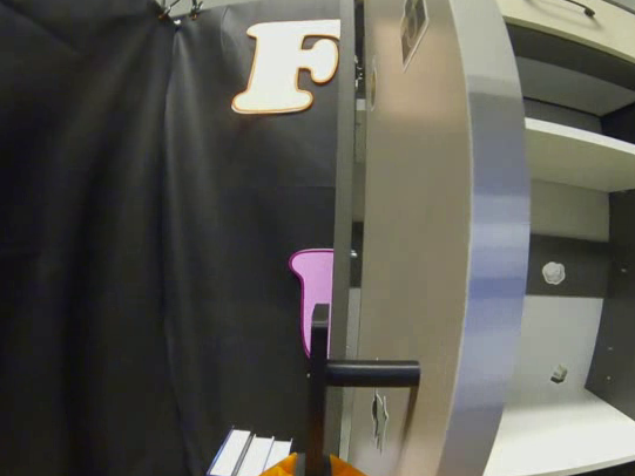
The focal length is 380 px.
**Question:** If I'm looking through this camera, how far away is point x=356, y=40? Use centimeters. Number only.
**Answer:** 32.6

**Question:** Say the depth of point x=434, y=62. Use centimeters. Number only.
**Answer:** 11.4

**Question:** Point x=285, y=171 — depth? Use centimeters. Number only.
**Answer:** 76.1

